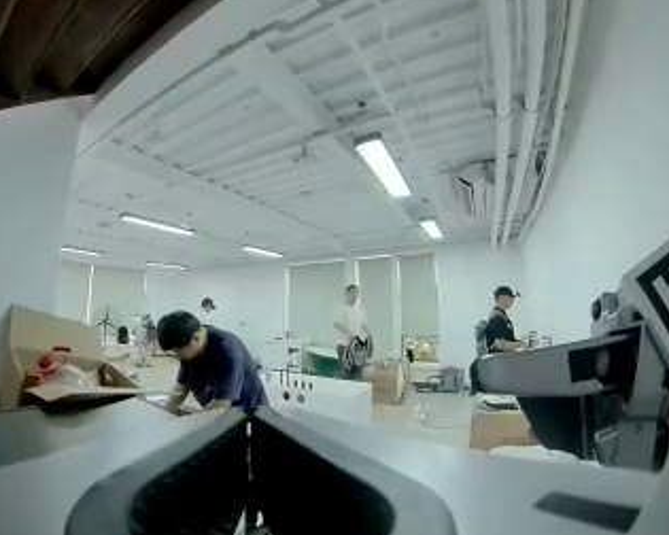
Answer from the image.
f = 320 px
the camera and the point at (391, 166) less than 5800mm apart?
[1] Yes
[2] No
1
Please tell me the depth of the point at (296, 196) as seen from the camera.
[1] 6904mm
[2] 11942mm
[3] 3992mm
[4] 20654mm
3
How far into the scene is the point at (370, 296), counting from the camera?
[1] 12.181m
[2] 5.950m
2
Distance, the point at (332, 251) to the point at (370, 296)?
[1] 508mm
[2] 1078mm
2
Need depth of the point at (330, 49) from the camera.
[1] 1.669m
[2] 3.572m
1
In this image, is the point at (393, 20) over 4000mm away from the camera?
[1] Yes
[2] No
2
